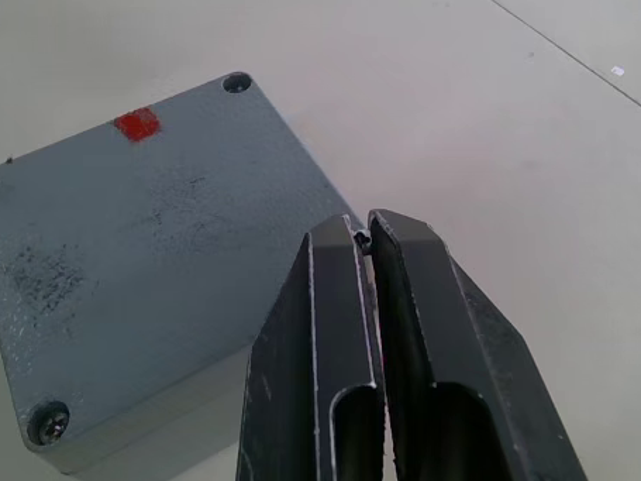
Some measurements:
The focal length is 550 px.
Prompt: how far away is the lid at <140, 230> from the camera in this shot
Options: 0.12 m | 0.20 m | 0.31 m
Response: 0.12 m

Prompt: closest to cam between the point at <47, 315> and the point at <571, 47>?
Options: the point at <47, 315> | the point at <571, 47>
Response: the point at <47, 315>

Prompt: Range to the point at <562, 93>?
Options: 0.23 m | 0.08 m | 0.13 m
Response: 0.23 m

